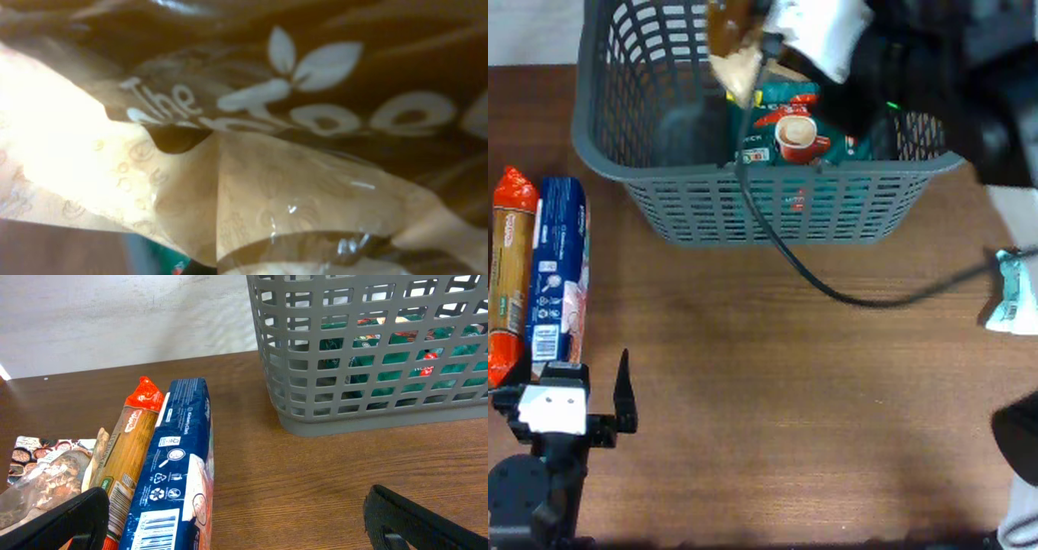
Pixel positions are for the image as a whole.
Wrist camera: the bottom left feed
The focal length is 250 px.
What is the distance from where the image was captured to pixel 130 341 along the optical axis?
57.9 centimetres

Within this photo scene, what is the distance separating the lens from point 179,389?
340mm

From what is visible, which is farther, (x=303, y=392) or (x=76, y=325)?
(x=76, y=325)

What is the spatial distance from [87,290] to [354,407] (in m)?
0.564

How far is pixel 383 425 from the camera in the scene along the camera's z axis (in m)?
0.339

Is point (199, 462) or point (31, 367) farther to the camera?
point (31, 367)

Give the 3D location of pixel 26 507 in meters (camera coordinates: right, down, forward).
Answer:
(-0.242, 0.104, 0.270)

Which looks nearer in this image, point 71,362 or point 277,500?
point 277,500

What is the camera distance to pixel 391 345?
0.811 ft

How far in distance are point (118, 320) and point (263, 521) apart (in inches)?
20.79

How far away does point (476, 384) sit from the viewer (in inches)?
11.52

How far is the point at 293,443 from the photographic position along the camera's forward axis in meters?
0.342

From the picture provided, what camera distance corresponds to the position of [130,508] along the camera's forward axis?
20.1 cm

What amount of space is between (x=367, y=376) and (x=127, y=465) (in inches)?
11.13

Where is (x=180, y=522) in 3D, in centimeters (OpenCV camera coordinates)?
(-5.0, 8.3, 18.8)

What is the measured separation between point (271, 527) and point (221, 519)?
0.054 metres

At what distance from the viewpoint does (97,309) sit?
0.532m
